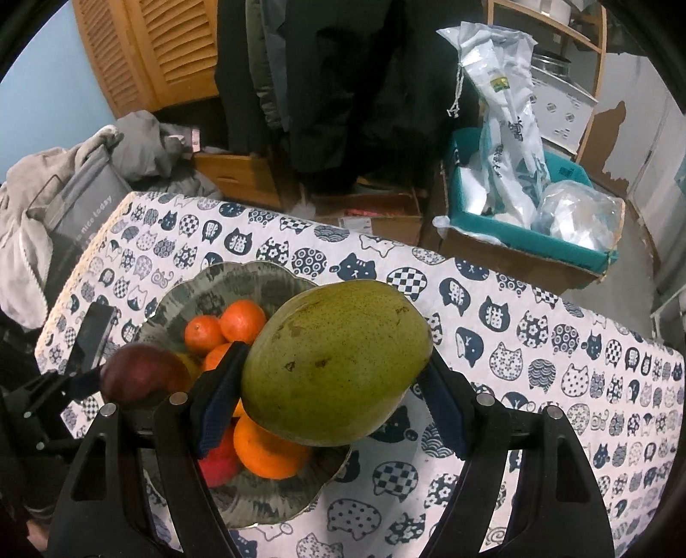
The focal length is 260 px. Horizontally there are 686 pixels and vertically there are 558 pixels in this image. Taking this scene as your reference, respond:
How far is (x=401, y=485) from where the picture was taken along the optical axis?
152 millimetres

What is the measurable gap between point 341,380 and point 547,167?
1.967 ft

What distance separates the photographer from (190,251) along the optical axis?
0.32m

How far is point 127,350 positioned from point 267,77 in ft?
1.51

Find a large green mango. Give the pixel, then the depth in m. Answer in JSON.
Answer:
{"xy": [339, 361], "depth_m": 0.081}

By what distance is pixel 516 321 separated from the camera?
0.22 m

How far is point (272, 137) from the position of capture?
0.49 meters

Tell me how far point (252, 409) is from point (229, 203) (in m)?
0.31

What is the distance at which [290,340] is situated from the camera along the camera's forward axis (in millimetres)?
86

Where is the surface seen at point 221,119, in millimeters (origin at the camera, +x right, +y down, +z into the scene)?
(-372, -535, 725)

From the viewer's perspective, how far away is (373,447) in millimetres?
173

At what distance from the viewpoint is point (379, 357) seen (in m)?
0.08

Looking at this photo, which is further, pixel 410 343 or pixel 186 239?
pixel 186 239

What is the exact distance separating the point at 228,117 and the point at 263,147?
108mm

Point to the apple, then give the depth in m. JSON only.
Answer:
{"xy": [144, 374], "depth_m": 0.126}

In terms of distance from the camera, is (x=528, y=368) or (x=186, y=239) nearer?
(x=528, y=368)

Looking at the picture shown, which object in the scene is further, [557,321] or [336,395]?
[557,321]

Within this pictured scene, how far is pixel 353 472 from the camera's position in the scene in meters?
0.16

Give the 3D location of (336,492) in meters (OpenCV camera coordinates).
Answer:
(0.004, 0.167, 0.156)
